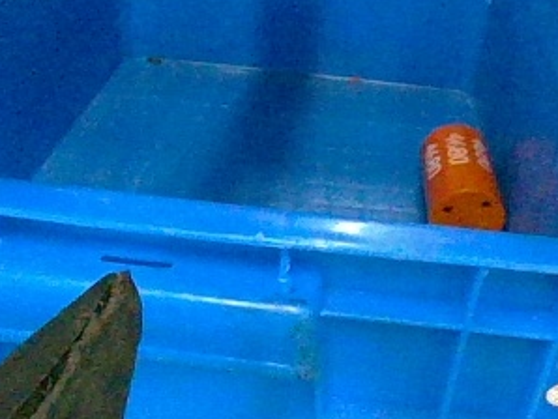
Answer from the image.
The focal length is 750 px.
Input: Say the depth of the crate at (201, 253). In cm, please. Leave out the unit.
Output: 21
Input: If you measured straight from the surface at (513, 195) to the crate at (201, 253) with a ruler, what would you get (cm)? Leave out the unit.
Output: 27
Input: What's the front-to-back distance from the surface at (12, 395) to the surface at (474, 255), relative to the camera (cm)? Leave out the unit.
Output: 11
